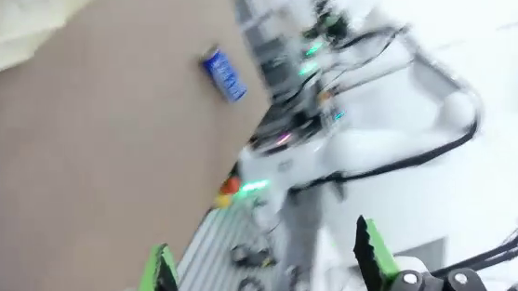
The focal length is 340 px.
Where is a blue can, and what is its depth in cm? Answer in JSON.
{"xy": [218, 65], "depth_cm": 72.0}
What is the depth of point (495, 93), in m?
4.062
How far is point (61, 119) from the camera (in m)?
0.343
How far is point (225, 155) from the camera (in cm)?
70.9
